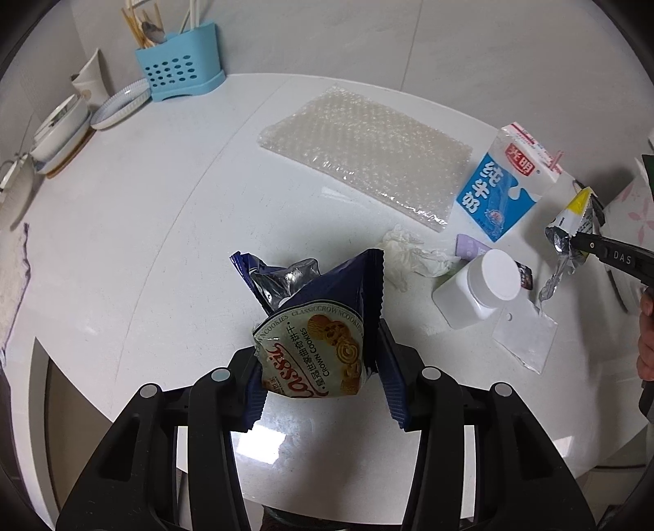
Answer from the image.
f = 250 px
range to the desk seen at (x=163, y=245) = 0.21 metres
depth at the blue cookie bag seen at (x=319, y=327) = 0.09 metres
the blue cookie bag seen at (x=319, y=327) to the desk seen at (x=163, y=245) straight line = 0.20 metres
camera-nearest of the point at (x=283, y=105) and the point at (x=214, y=228) = The point at (x=214, y=228)
depth to the point at (x=253, y=192) = 0.23 metres
